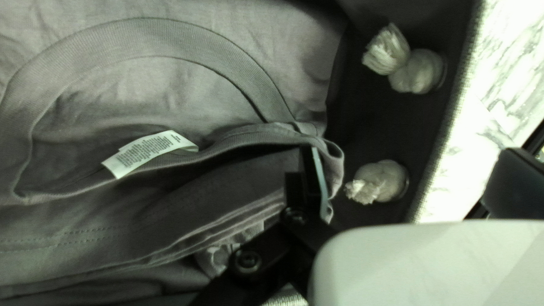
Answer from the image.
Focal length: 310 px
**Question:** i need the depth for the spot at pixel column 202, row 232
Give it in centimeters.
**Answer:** 18.0 centimetres

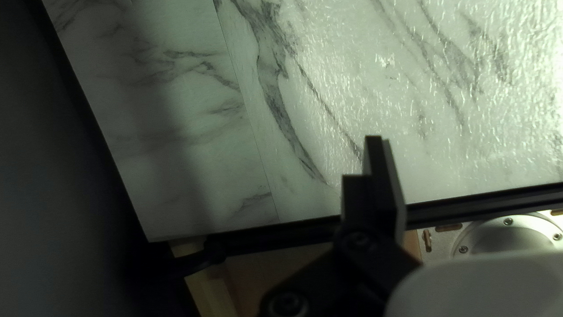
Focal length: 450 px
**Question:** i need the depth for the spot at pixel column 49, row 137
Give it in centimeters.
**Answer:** 43.3 centimetres

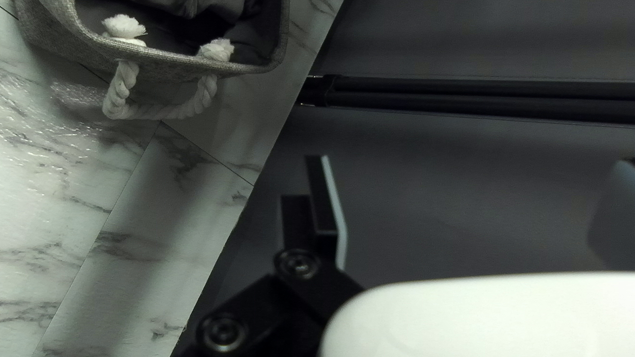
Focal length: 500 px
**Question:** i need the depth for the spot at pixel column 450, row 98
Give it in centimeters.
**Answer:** 54.7 centimetres

